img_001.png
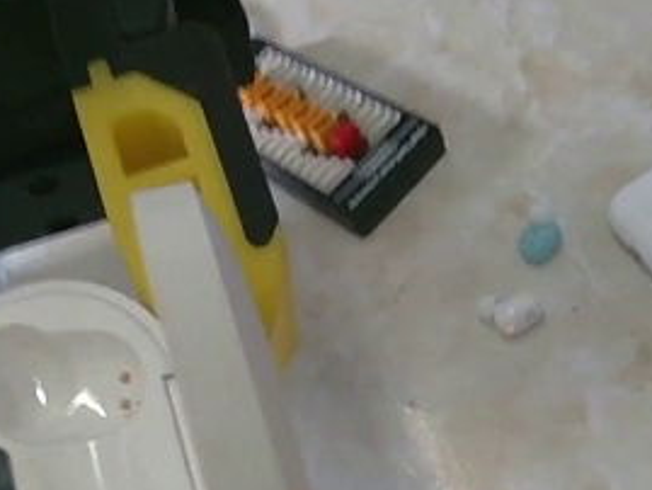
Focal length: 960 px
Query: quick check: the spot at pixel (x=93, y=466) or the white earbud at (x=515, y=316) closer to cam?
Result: Of the spot at pixel (x=93, y=466) and the white earbud at (x=515, y=316), nearest the camera position is the spot at pixel (x=93, y=466).
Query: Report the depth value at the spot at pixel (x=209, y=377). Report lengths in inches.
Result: The distance from the camera to the spot at pixel (x=209, y=377) is 4.0 inches.
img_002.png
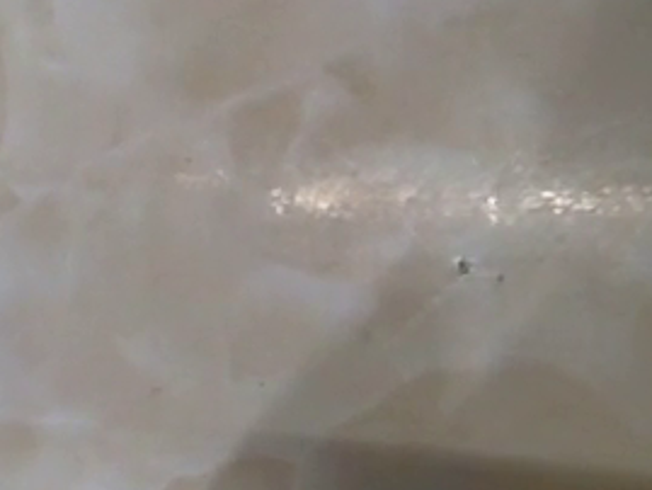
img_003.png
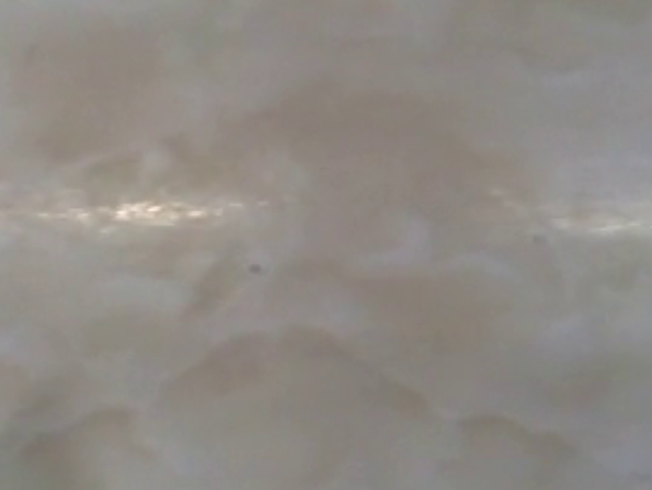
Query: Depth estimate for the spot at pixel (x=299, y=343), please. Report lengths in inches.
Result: From the look of it, the spot at pixel (x=299, y=343) is 5.9 inches from the camera.
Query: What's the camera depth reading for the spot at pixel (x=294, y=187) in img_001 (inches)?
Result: The z-distance from the camera to the spot at pixel (x=294, y=187) in img_001 is 19.3 inches.
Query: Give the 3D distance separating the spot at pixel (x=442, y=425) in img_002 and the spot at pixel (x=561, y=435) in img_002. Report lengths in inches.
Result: The direct distance between the spot at pixel (x=442, y=425) in img_002 and the spot at pixel (x=561, y=435) in img_002 works out to 0.5 inches.
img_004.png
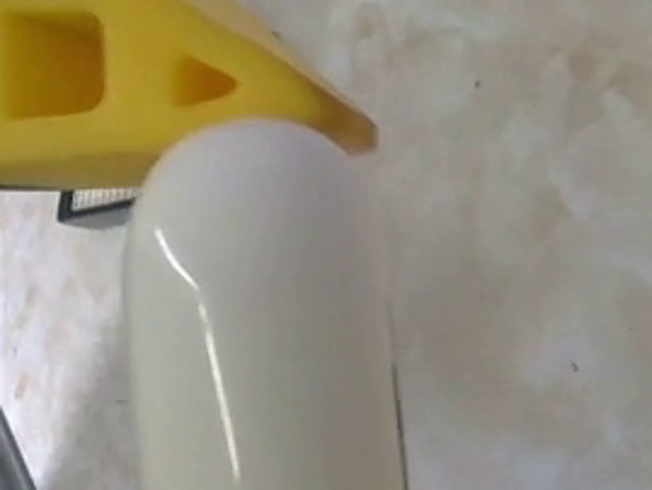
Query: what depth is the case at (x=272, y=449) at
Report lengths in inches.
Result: From the lens, the case at (x=272, y=449) is about 2.7 inches away.
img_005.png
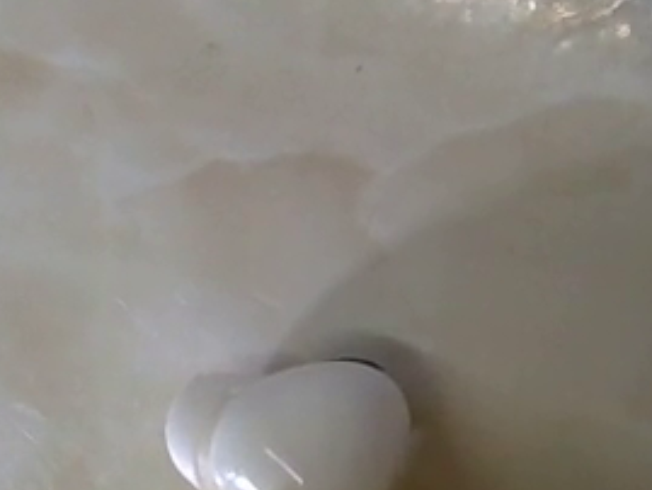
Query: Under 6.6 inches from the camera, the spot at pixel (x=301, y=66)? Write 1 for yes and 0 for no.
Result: 1
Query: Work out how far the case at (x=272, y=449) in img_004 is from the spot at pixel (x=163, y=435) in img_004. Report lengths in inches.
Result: The distance of the case at (x=272, y=449) in img_004 from the spot at pixel (x=163, y=435) in img_004 is about 0.3 inches.
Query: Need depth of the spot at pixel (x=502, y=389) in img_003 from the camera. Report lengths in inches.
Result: From the look of it, the spot at pixel (x=502, y=389) in img_003 is 5.9 inches from the camera.
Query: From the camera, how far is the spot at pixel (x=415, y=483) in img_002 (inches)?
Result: The estimated depth of the spot at pixel (x=415, y=483) in img_002 from the camera is 3.9 inches.
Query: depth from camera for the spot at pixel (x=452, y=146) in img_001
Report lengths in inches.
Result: The distance from the camera to the spot at pixel (x=452, y=146) in img_001 is 19.3 inches.
